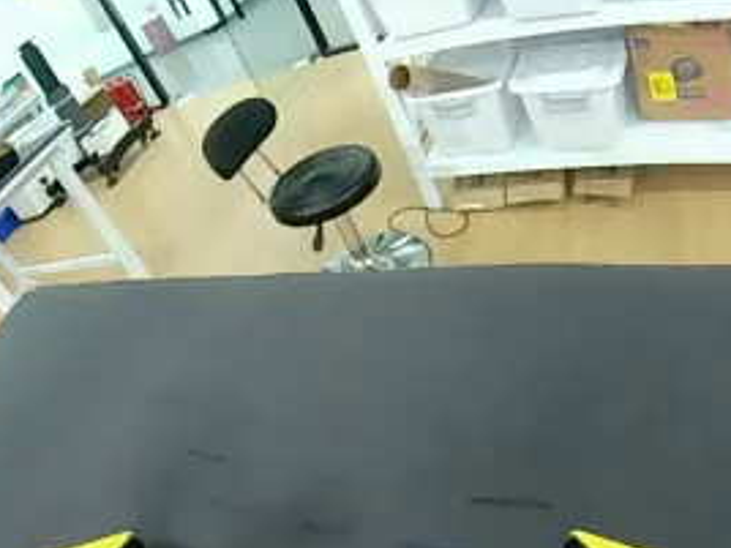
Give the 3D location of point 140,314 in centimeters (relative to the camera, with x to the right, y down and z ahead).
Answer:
(-23.7, 3.9, 57.6)

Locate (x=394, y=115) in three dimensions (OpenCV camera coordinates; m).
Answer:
(0.081, -0.461, 1.632)

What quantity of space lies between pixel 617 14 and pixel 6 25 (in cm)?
466.8

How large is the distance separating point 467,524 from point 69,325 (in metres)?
0.55

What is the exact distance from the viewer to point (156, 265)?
7.597 ft

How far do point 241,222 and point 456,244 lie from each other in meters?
0.98

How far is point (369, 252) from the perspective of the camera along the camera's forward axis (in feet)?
5.65

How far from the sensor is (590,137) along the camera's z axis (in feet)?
4.73

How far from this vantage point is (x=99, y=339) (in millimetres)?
574

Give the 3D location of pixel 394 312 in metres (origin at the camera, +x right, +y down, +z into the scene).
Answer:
(0.021, 0.028, 0.425)

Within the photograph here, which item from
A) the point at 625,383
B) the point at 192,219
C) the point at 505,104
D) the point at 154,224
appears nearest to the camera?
the point at 625,383

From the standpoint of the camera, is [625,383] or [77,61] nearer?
[625,383]

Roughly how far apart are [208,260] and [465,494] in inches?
77.70

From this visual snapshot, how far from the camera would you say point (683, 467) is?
0.824 feet

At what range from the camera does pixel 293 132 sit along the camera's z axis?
107.66 inches

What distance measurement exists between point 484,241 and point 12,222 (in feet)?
12.02

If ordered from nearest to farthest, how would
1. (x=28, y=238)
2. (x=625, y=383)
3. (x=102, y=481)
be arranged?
(x=625, y=383)
(x=102, y=481)
(x=28, y=238)

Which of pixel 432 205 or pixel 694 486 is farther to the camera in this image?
pixel 432 205

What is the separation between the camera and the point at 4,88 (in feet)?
11.14

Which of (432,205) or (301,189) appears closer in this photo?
(301,189)

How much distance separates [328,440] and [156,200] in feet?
9.10

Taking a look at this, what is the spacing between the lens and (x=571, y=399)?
311 millimetres

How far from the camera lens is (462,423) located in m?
0.33
